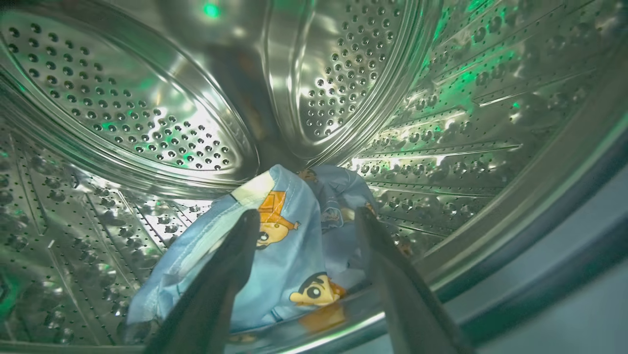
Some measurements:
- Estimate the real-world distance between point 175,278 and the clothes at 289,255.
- Around 2.7 in, point to point.
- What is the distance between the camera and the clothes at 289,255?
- Its depth is about 6.0 in.
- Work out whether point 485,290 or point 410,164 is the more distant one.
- I think point 410,164.
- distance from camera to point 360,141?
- Somewhere near 13.0 in.
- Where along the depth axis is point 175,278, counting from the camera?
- Depth: 5.6 in.
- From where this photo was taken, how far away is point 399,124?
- Estimated at 11.5 in.
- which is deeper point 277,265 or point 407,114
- Point 407,114.
